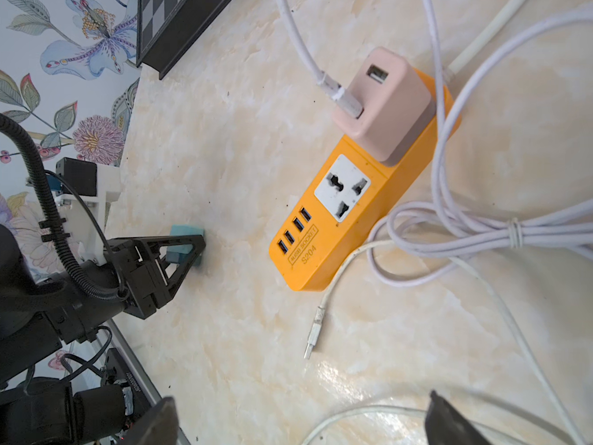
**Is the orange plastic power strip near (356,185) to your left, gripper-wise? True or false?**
False.

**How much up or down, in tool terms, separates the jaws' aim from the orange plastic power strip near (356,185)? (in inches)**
1.4 up

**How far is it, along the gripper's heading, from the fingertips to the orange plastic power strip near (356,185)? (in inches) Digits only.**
5.3

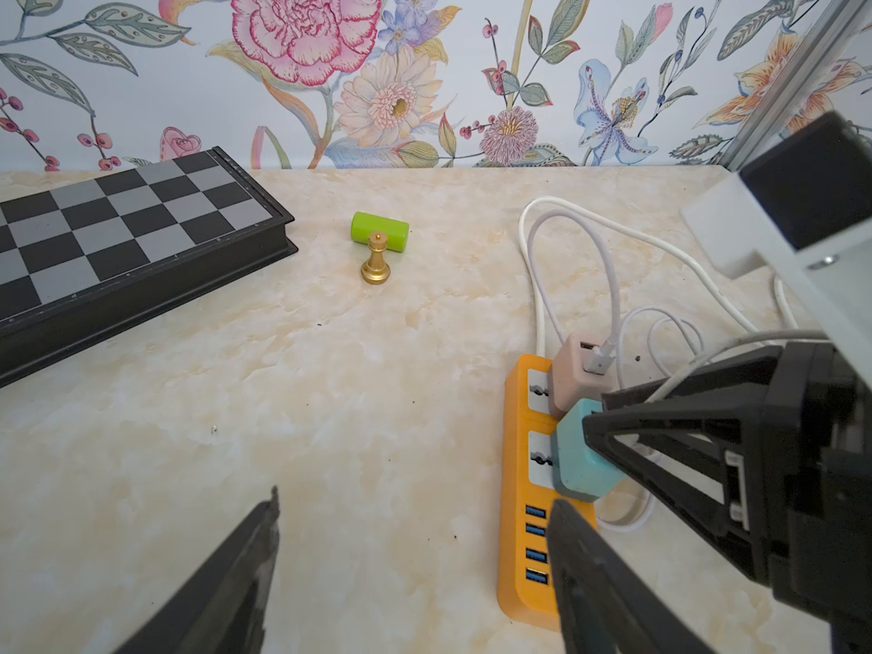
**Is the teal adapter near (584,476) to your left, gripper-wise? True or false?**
False.

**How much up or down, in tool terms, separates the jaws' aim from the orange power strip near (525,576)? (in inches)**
4.6 down

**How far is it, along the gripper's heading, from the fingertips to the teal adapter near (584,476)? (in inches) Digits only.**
3.3

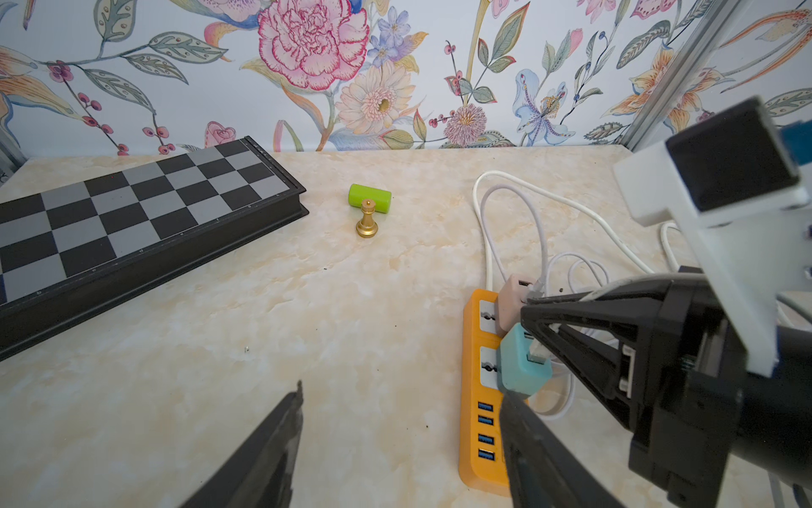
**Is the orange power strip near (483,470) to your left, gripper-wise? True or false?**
False.

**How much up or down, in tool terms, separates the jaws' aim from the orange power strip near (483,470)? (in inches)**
5.1 down

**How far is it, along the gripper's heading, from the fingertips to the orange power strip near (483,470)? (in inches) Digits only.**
1.9

